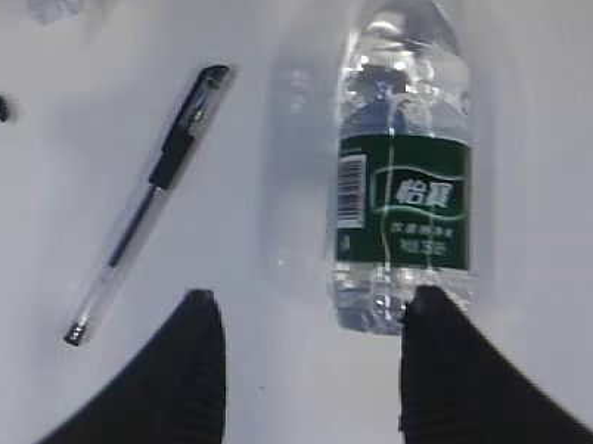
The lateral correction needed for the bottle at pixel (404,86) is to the right.
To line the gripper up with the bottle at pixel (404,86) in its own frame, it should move 45 millimeters right and 28 millimeters down.
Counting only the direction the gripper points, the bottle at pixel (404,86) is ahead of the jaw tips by 198 millimeters.
